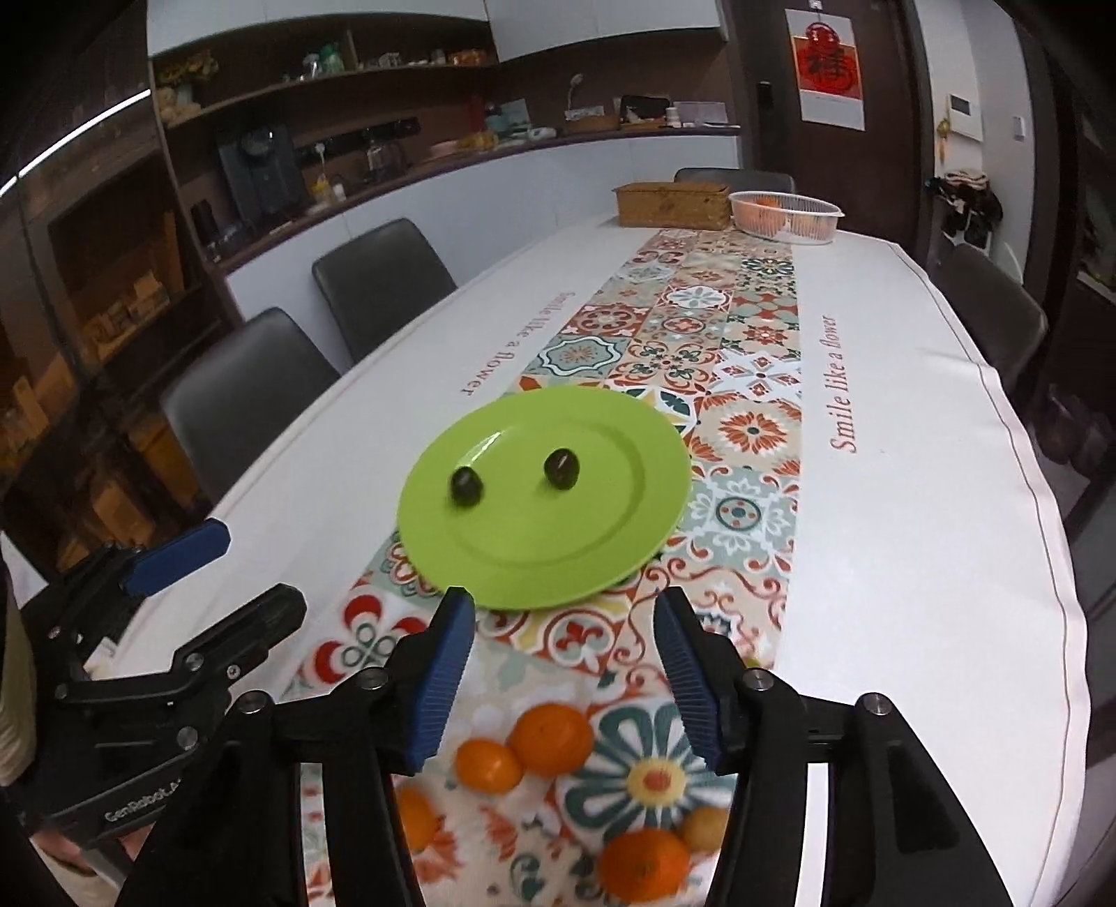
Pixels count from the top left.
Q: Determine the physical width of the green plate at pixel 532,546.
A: About 21.4 centimeters.
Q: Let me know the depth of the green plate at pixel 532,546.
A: About 28.7 centimeters.
